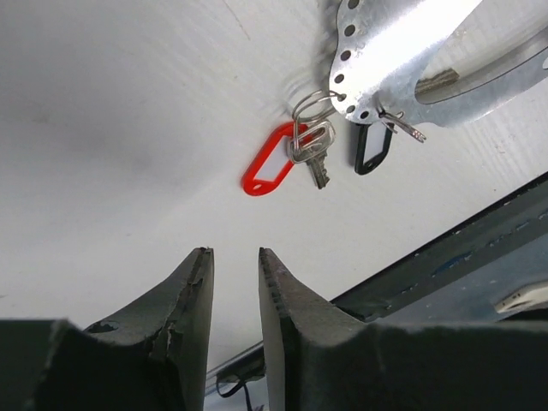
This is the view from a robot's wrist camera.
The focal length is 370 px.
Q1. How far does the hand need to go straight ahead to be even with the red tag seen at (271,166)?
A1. ~5.7cm

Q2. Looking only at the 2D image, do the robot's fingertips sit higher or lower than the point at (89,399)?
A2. higher

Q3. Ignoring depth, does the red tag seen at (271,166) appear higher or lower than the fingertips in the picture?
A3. higher

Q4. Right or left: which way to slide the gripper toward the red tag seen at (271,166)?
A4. right

